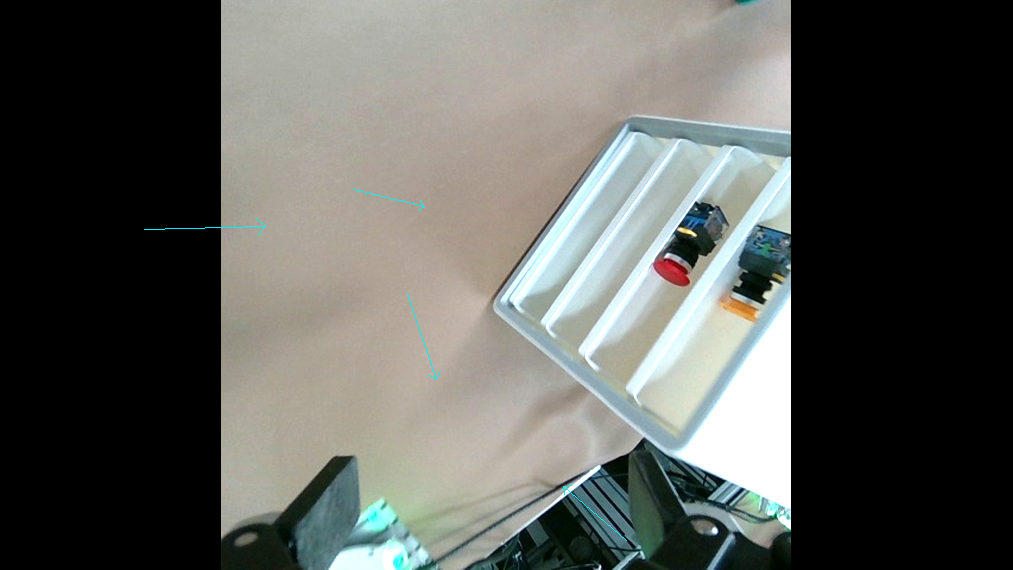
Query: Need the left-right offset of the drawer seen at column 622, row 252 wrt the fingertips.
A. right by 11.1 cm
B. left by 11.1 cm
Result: A.
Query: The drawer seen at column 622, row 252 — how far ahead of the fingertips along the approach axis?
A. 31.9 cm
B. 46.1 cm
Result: A.
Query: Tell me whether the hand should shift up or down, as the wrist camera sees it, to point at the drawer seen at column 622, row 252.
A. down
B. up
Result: B.
